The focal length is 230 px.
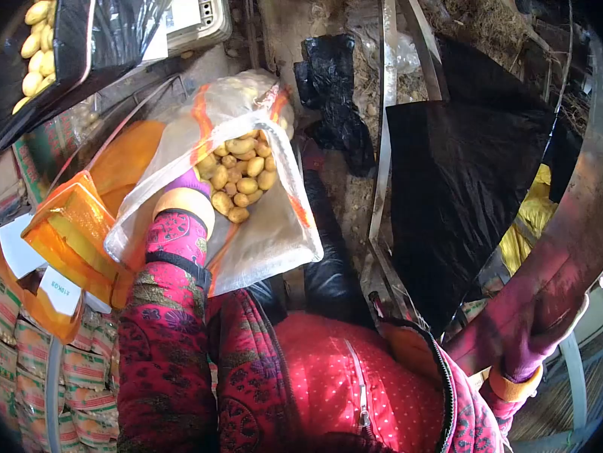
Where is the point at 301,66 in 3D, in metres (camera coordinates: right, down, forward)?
(0.002, -0.520, 0.627)

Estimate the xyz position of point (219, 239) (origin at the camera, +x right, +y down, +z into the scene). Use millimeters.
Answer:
(-185, 28, 502)

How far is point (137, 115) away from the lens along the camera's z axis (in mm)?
627

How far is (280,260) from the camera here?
0.315 meters

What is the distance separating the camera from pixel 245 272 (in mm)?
342

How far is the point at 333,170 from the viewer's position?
0.922 m

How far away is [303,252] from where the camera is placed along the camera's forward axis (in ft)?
0.981

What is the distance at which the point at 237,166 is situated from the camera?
0.529m

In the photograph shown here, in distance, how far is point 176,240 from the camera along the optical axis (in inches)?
11.02

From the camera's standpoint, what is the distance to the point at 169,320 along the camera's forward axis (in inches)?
8.36

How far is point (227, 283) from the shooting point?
1.162ft

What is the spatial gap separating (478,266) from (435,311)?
171mm

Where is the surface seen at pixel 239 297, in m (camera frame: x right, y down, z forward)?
(-0.102, 0.118, 0.364)

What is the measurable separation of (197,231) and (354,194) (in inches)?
33.49

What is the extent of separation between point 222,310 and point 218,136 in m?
0.304

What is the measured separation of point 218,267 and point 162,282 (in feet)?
0.529
